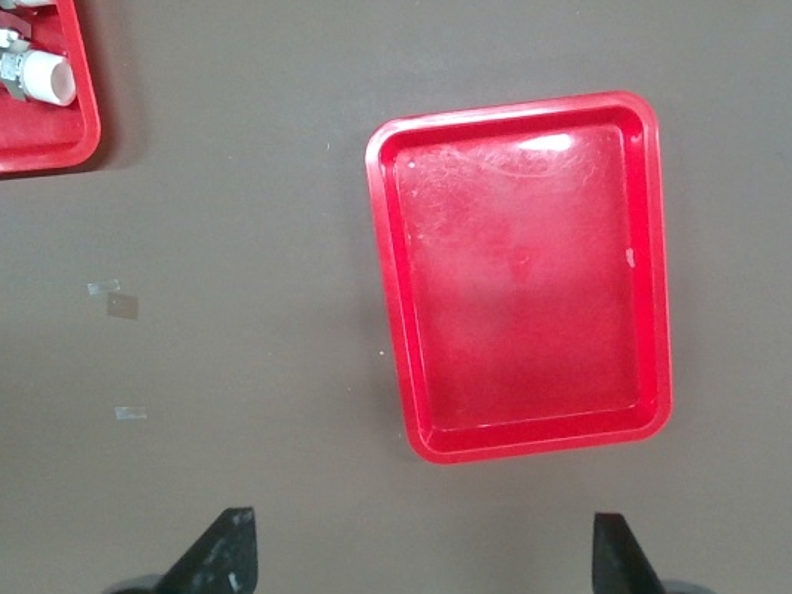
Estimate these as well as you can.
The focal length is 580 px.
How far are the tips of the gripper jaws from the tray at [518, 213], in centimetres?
roughly 42.0 cm
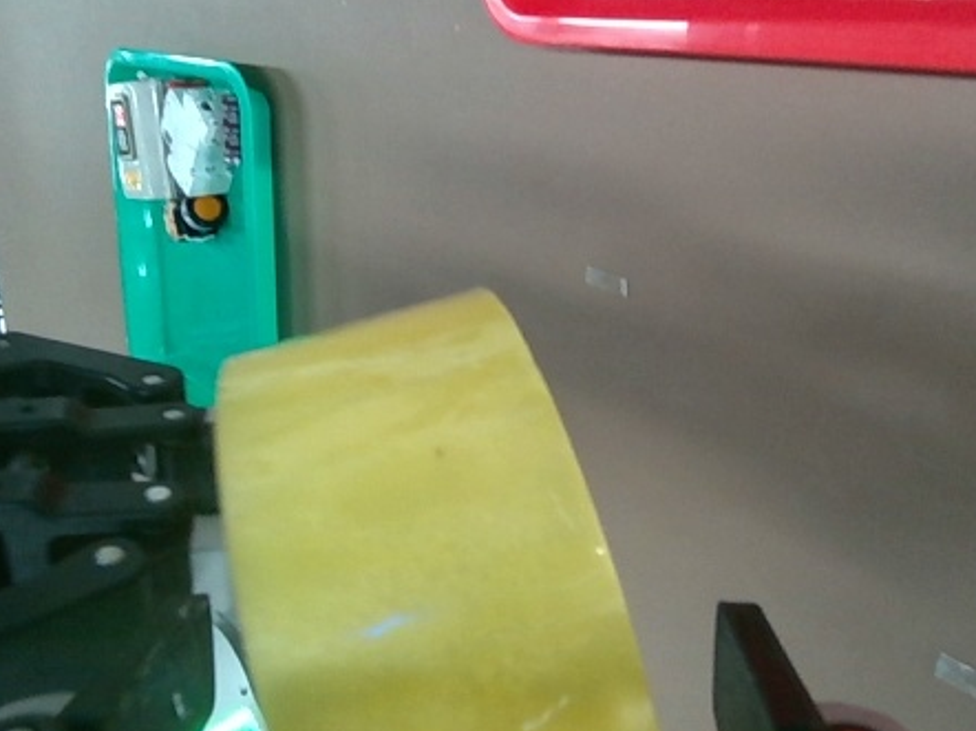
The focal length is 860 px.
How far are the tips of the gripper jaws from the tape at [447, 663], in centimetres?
roughly 2.8 cm
